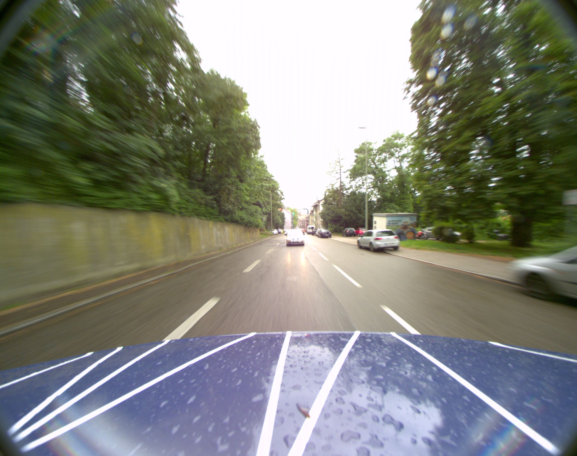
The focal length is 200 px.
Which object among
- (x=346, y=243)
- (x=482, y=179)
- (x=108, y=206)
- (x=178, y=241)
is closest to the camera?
(x=108, y=206)

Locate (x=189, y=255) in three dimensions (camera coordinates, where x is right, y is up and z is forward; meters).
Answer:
(-5.66, -1.39, 11.42)

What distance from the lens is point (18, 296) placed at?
14.5 feet

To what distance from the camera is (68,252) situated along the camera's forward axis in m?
5.43

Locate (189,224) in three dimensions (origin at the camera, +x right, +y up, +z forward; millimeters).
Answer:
(-5803, 316, 11702)

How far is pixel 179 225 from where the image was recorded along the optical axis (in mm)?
10717

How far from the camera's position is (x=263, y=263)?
10.1 m

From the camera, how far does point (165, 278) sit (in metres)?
7.46

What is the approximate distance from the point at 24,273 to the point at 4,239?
2.76 ft

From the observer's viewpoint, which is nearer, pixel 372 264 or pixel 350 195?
pixel 372 264

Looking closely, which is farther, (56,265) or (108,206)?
(108,206)

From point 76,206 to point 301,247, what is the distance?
14.5 m

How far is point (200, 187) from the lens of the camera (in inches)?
519

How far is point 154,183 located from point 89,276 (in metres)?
4.69

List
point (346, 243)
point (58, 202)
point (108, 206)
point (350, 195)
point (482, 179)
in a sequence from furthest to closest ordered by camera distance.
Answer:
point (350, 195)
point (346, 243)
point (482, 179)
point (108, 206)
point (58, 202)

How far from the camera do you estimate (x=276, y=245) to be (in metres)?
20.2

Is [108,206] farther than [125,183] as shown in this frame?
No

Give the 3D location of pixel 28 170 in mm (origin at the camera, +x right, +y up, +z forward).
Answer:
(-6005, 1363, 4659)

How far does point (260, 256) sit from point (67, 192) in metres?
9.06

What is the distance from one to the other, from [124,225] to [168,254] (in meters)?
2.74

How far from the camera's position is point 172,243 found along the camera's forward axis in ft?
32.8

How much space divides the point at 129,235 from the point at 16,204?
127 inches

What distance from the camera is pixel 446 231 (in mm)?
17850
